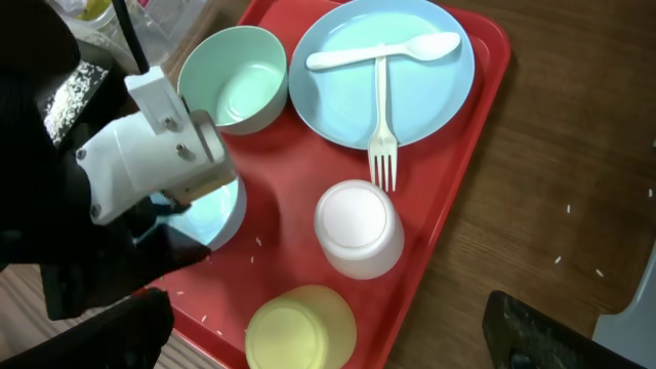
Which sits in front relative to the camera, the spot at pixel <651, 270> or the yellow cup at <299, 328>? yellow cup at <299, 328>
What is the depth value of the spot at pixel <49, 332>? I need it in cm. 34
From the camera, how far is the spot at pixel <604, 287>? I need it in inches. 10
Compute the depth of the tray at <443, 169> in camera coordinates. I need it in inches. 12
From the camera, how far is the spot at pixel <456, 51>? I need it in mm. 333
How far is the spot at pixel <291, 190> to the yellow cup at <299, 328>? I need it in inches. 6
